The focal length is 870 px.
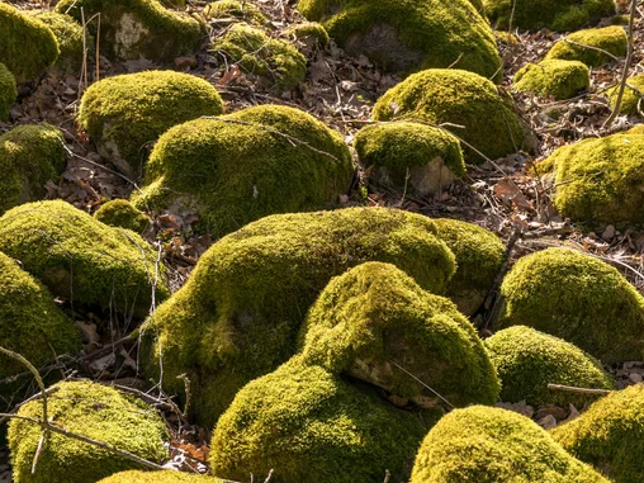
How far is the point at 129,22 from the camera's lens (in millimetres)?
9400

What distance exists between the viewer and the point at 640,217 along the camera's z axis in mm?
7746

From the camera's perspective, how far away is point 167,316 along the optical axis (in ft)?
19.2

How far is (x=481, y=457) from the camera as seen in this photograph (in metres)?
3.61

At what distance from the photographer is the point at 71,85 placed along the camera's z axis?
886cm

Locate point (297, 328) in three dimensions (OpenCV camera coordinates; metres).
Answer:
(-0.16, 0.56, 5.52)

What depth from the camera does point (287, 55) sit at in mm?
9640

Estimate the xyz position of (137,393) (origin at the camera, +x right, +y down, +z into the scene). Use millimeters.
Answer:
(-1189, 980, 5558)

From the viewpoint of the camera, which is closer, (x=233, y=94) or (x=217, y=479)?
(x=217, y=479)

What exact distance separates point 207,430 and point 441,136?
12.8ft

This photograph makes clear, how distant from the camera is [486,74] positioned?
10.2 metres

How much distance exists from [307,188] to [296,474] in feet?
10.6

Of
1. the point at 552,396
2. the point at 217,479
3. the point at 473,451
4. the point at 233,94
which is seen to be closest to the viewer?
the point at 473,451

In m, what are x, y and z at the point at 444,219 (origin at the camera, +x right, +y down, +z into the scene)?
(0.96, -0.17, 6.86)

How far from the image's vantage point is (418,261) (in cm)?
589

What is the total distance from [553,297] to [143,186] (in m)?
3.57

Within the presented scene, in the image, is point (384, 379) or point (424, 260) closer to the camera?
point (384, 379)

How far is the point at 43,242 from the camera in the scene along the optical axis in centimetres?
607

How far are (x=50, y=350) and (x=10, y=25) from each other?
4.24m

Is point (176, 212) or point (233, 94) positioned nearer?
point (176, 212)

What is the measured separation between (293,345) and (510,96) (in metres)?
5.02

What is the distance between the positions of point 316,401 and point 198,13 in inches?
276

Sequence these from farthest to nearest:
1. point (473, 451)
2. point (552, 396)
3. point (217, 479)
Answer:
1. point (552, 396)
2. point (217, 479)
3. point (473, 451)
